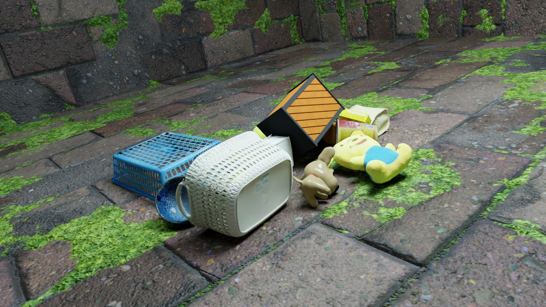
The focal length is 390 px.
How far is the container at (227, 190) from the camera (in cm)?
85.2
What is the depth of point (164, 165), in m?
1.115
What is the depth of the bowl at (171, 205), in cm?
92.2
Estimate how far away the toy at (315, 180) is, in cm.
89.8
